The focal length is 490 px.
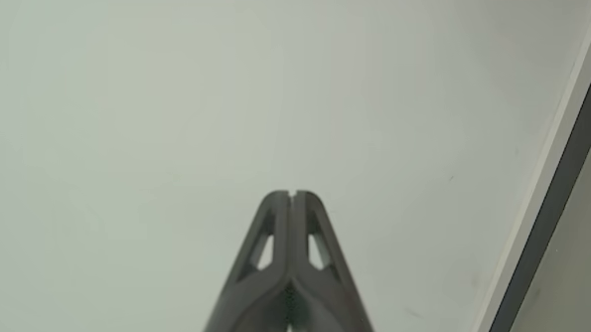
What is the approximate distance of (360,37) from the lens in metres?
0.616

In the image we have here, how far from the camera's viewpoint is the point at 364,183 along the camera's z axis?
72.0 cm

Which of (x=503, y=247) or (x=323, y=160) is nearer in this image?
(x=323, y=160)

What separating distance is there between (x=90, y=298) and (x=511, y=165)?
0.699 meters

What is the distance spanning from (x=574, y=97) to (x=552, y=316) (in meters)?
0.360

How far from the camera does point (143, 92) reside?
0.638 meters

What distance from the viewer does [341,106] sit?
0.661m

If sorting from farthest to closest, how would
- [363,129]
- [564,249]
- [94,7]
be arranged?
[564,249]
[363,129]
[94,7]

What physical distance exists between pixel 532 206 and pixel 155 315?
2.104ft

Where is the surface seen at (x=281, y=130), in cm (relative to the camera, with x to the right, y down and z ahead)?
(-2.0, -4.8, 67.3)

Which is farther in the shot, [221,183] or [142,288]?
[142,288]

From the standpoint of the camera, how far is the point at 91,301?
802 mm

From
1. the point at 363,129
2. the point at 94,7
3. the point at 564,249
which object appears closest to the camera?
the point at 94,7

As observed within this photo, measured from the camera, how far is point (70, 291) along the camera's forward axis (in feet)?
2.586

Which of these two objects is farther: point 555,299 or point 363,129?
point 555,299

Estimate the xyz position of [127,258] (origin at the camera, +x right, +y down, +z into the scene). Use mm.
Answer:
(-265, 147, 764)

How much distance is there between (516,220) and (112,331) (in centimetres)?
70.2

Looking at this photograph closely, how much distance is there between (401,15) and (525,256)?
46.2 centimetres

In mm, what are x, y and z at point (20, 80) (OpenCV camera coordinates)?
(-352, -110, 621)

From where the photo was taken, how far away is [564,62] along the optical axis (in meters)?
0.647

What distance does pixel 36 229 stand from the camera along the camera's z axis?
72.7 cm

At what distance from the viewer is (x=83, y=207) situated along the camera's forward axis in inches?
28.13

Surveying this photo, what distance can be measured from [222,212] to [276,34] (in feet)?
0.911
